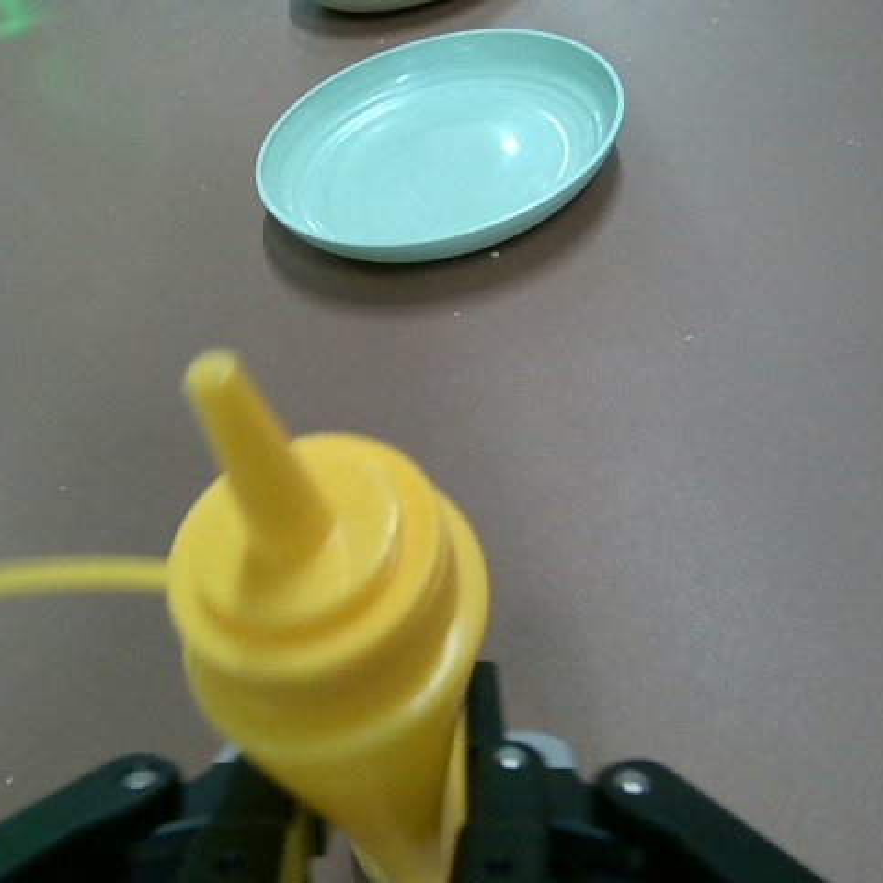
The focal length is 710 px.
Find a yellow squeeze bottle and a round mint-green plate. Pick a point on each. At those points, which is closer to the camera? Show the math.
Yellow squeeze bottle: at (330, 578), depth ≈ 8.9 cm
Round mint-green plate: at (447, 142), depth ≈ 40.1 cm
Comparison: 8.9 < 40.1
Closer to the camera: yellow squeeze bottle
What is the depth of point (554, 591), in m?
0.240
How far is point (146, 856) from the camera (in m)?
0.103
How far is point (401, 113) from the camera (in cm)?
42.5
